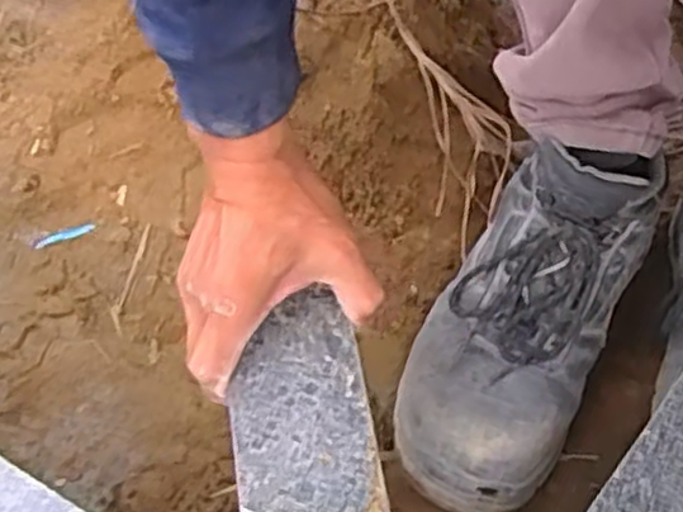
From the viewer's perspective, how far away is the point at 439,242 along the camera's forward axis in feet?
2.174

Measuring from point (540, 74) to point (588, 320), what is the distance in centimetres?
15.9

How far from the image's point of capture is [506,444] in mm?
473

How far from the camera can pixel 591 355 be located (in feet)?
1.757

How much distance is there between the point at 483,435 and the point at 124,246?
358 millimetres

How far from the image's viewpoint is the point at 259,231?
1.439ft

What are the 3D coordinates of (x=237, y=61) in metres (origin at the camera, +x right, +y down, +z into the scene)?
(-0.045, -0.086, 0.403)

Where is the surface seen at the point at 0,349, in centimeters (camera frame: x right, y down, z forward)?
(-25.4, 7.2, 67.0)

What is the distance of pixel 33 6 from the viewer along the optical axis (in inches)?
41.78

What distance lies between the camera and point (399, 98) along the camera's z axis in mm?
693

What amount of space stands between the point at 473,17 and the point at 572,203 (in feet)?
0.917

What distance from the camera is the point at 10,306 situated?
701mm

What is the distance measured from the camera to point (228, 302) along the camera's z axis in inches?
16.96

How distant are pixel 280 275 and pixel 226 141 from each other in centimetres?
7.1

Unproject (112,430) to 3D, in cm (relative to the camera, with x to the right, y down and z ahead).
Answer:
(-15.7, 12.2, 60.3)

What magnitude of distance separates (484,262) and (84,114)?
431 mm

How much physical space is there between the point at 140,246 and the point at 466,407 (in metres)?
0.328

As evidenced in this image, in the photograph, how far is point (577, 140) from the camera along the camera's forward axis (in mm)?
494
